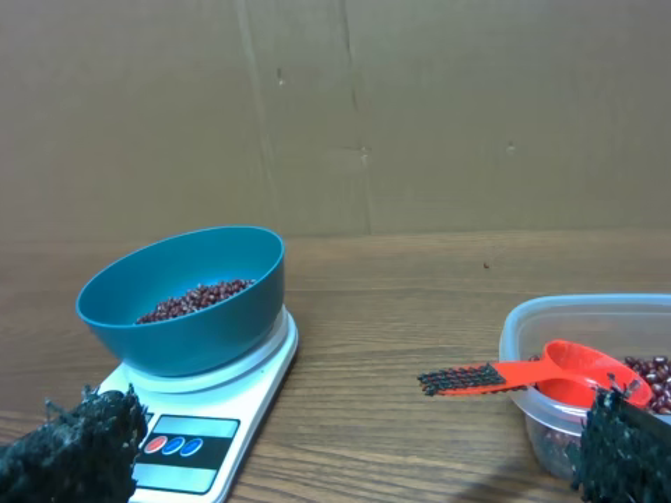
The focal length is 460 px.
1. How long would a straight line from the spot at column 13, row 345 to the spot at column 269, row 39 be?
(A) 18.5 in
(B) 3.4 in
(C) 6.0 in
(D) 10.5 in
(A)
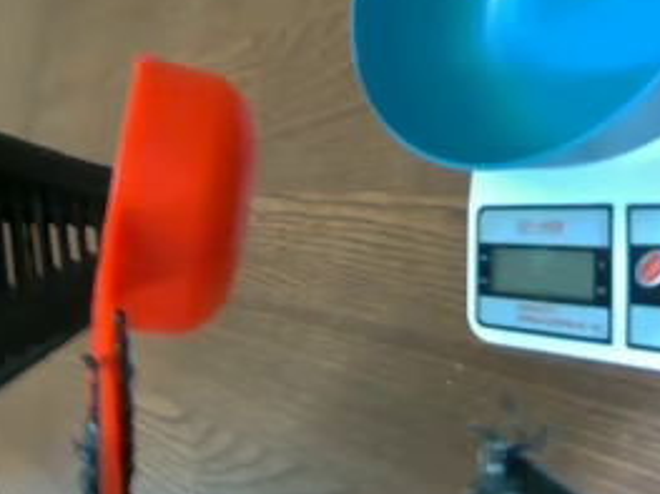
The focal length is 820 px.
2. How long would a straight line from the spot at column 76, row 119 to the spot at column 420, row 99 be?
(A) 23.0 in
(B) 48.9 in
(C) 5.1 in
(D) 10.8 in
(A)
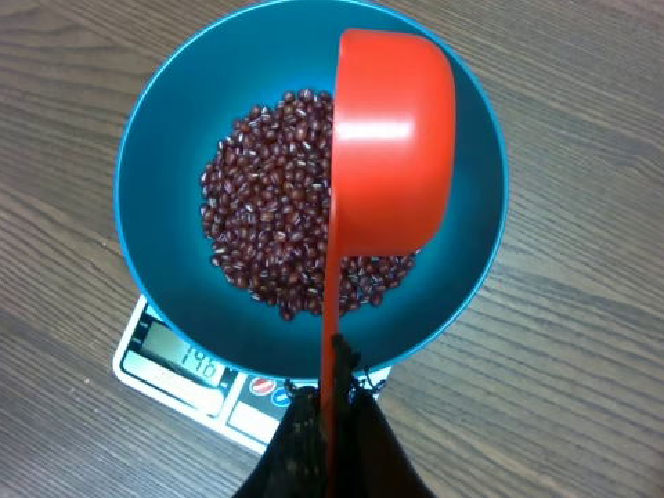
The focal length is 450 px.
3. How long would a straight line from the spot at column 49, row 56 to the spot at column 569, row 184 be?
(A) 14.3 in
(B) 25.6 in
(A)
